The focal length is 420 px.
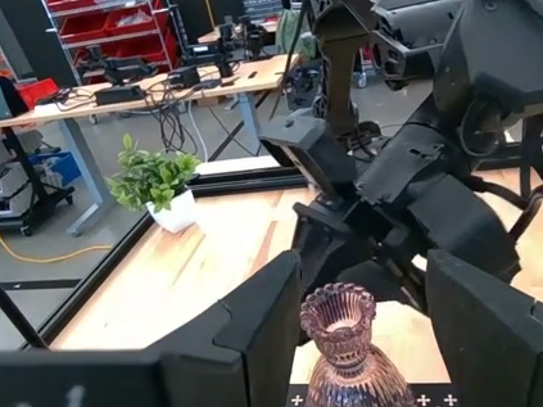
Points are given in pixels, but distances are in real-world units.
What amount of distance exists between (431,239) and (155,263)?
586 millimetres

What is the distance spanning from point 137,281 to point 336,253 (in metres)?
0.51

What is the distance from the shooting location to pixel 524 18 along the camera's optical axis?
20.2 cm

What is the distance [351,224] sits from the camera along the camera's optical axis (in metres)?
0.24

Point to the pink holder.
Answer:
(343, 349)

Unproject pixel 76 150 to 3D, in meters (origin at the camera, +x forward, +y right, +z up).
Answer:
(2.985, -1.295, 0.356)

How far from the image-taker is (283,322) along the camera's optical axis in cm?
8.1

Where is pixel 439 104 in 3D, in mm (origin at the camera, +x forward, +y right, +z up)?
(238, 101, 60)

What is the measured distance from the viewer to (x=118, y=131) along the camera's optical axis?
451.5cm

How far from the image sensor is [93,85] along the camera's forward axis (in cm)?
270.2

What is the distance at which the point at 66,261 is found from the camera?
8.500ft

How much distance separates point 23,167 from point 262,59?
5.892ft

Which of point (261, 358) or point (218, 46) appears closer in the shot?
point (261, 358)

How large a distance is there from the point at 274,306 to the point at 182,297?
0.58 meters

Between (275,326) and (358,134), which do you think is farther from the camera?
(358,134)

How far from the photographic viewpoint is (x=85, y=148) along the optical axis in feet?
9.94

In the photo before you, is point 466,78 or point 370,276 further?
point 370,276

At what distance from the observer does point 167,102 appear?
2.23 metres
